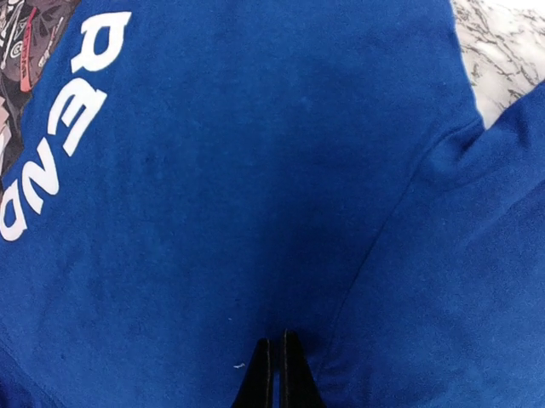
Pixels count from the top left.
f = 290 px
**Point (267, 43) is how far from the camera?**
Somewhere near 87 mm.

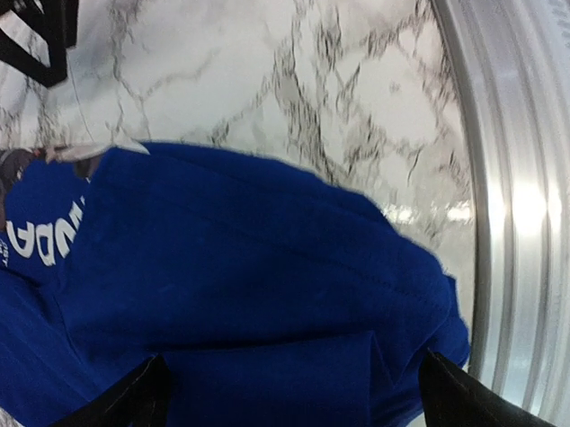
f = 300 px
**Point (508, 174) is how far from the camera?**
Somewhere near 134 mm.

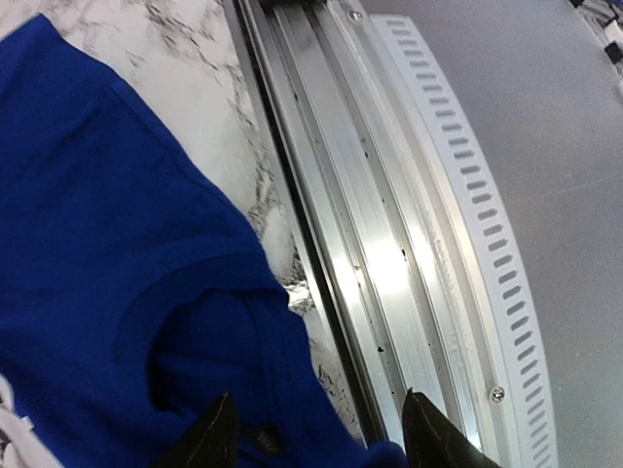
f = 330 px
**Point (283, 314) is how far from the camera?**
Somewhere near 149 mm.

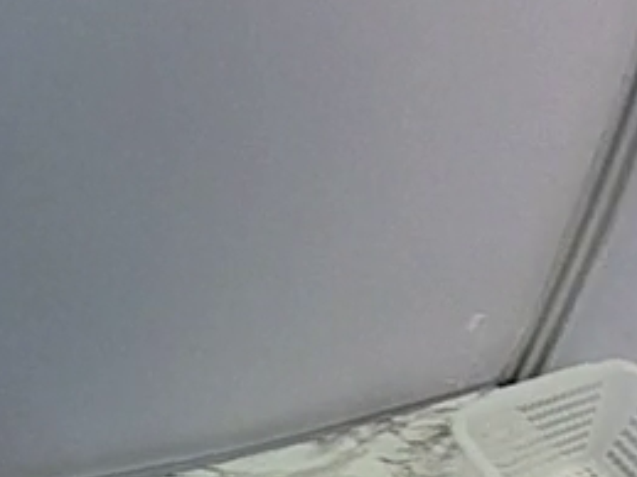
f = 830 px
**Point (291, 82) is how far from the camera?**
Somewhere near 553 mm.

